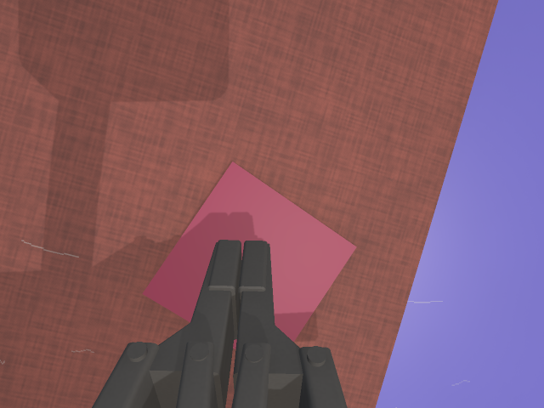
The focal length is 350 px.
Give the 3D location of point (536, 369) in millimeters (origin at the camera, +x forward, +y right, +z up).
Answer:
(176, 135, -84)

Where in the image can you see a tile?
[254, 218]

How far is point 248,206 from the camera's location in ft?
0.483

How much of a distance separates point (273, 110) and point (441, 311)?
12.4cm

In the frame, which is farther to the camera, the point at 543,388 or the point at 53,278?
the point at 543,388

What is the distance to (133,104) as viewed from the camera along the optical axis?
141 mm

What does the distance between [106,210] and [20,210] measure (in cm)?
3.2

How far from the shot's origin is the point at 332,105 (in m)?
0.153

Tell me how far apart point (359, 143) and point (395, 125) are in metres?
0.019

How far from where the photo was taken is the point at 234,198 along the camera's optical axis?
146mm

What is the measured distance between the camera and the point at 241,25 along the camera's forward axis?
14.5cm

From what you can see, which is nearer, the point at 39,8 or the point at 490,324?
the point at 39,8

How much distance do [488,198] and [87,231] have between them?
182mm

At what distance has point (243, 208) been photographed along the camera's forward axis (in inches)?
5.79

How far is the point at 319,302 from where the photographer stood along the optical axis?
0.154 meters

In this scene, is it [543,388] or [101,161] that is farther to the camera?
[543,388]

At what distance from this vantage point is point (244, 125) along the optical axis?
148mm

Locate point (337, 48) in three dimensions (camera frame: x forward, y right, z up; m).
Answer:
(0.151, 0.028, 0.068)
